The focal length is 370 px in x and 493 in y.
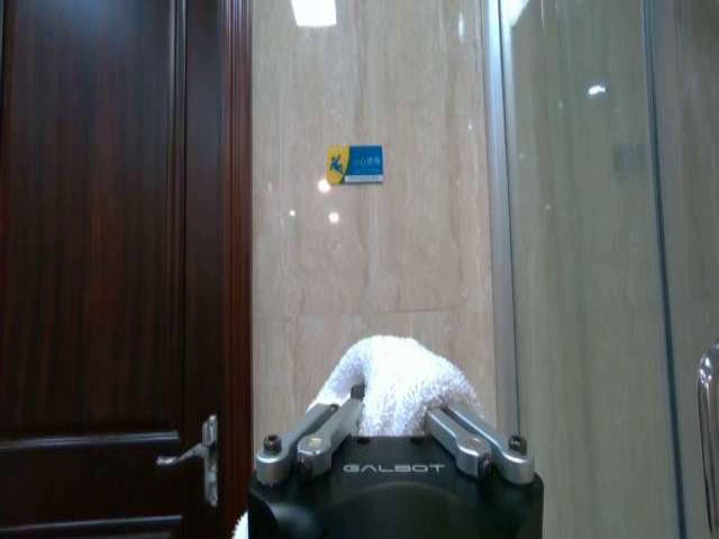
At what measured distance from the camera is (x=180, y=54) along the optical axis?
87.4 cm

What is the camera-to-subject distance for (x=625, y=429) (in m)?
0.46

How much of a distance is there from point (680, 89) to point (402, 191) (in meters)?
0.48

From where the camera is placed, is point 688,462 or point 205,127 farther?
point 205,127

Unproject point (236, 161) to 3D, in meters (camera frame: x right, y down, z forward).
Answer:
(-0.263, -0.175, 0.761)

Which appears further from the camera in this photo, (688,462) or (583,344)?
(583,344)

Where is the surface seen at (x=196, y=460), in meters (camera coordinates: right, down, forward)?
(-0.381, 0.323, 0.830)

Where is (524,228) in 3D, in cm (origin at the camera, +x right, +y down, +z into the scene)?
(32.8, -6.8, 74.1)

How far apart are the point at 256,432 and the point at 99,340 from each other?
0.43 m

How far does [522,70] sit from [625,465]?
60.1 cm

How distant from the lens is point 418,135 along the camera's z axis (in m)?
0.80

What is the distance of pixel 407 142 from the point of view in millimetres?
802

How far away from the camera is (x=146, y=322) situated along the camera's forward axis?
2.805ft

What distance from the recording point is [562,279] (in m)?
0.62

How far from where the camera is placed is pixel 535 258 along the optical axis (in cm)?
72.0

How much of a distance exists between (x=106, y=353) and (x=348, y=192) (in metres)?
0.64

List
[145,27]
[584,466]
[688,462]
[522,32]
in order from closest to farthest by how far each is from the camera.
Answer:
[688,462] < [584,466] < [522,32] < [145,27]

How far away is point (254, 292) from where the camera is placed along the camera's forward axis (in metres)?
0.77

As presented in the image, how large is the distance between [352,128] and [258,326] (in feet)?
1.24

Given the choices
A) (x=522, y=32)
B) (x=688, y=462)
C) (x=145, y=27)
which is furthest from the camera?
(x=145, y=27)

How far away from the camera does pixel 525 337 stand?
2.354 ft

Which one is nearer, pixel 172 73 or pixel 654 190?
pixel 654 190

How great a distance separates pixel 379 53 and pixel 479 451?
0.80m
